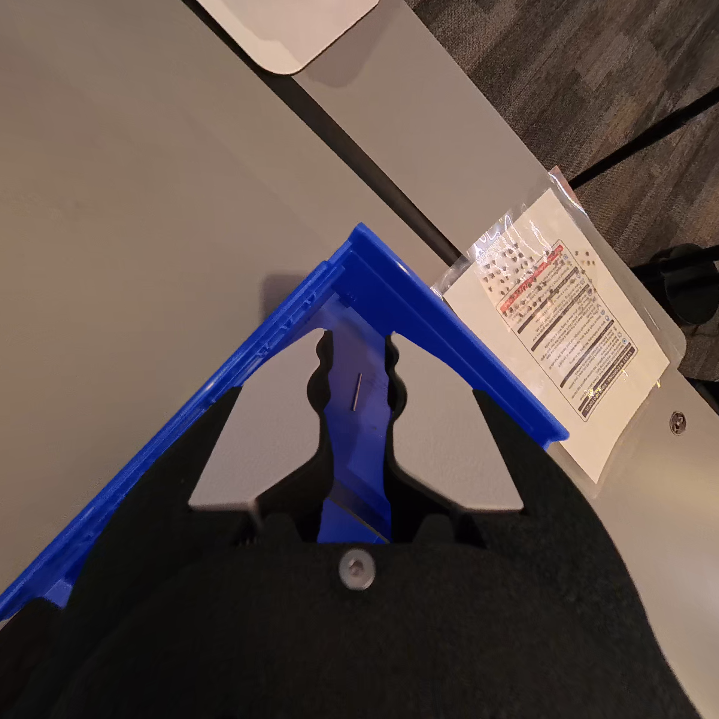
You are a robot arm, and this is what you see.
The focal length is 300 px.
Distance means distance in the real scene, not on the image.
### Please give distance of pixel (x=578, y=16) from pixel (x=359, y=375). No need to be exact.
211 cm

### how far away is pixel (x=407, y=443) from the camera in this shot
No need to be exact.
8 cm

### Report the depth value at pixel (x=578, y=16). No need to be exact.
134 cm

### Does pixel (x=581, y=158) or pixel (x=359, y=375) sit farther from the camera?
pixel (x=581, y=158)

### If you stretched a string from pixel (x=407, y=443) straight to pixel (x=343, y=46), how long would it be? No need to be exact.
39 cm

